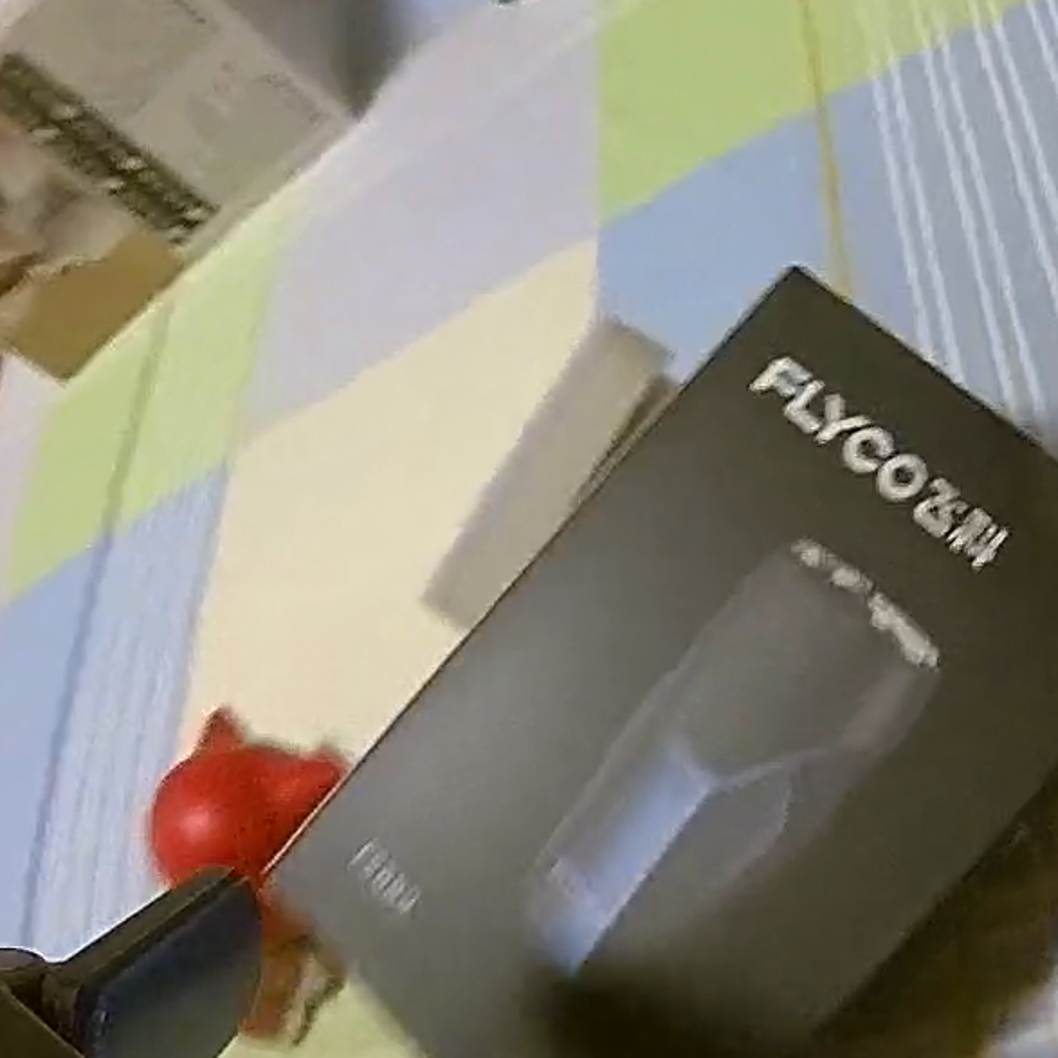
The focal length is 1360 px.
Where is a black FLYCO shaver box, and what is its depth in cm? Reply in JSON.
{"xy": [822, 629], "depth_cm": 17.2}
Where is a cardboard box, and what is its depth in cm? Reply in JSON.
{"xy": [141, 62], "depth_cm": 43.2}
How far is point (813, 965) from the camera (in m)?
0.173
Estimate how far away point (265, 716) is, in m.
0.352
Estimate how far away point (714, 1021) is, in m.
0.175
